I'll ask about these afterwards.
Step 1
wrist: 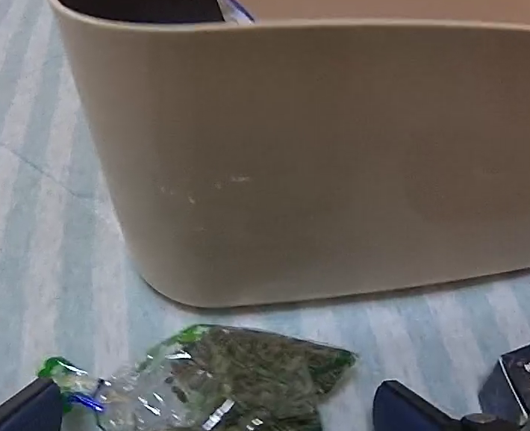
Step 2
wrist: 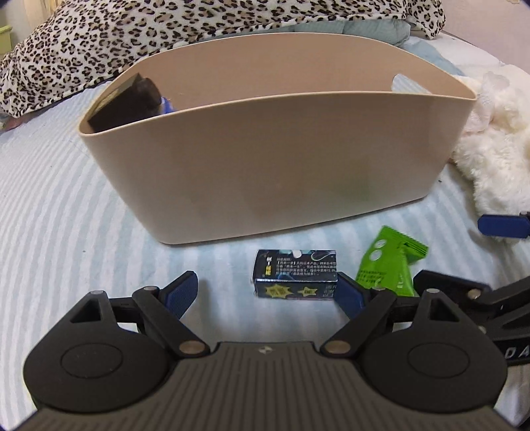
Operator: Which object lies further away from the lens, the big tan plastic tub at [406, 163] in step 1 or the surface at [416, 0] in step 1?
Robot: surface at [416, 0] in step 1
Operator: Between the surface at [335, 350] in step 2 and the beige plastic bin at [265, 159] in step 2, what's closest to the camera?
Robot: surface at [335, 350] in step 2
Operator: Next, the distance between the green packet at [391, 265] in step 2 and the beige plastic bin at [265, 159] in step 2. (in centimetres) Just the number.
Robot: 10.6
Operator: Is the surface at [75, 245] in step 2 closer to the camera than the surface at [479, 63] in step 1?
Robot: No.
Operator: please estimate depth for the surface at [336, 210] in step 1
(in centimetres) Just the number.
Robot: 15.8
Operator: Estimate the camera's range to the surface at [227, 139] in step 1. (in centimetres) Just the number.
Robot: 13.4
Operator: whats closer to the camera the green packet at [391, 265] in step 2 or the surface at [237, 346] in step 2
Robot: surface at [237, 346] in step 2
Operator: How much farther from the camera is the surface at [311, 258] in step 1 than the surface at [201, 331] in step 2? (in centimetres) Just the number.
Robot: 2.9
